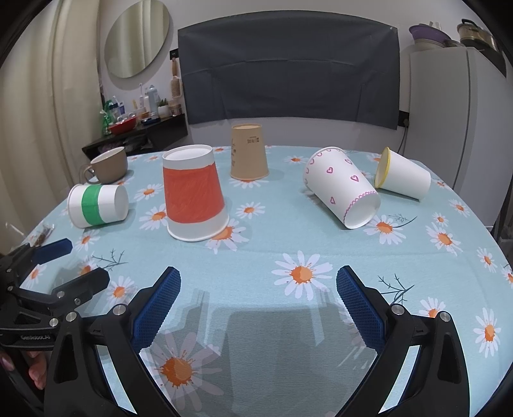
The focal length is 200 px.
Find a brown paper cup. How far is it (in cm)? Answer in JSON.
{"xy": [248, 149], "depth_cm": 30.5}
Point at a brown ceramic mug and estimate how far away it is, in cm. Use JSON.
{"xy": [109, 167], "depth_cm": 36.0}
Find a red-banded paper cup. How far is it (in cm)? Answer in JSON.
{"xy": [196, 212], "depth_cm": 19.7}
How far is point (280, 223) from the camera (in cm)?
23.3
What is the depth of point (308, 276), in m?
0.17
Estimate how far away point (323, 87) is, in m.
0.77
